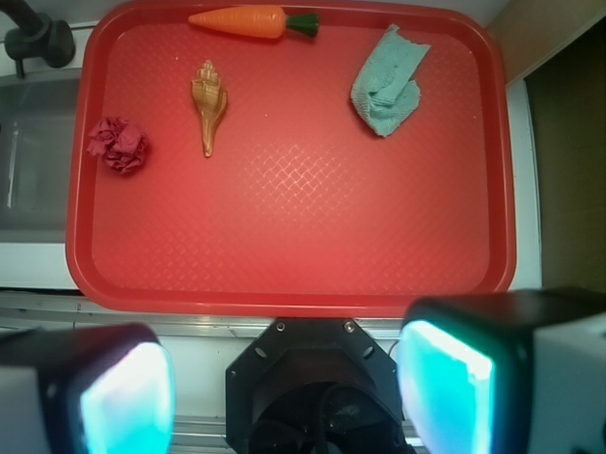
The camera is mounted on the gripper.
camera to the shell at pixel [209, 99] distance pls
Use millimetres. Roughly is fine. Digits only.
272
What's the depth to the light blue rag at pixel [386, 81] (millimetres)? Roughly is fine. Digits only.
289
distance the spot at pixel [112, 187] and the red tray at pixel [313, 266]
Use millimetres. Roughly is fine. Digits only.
200
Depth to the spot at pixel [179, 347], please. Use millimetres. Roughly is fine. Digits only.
277
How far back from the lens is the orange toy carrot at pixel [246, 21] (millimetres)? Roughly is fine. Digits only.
289
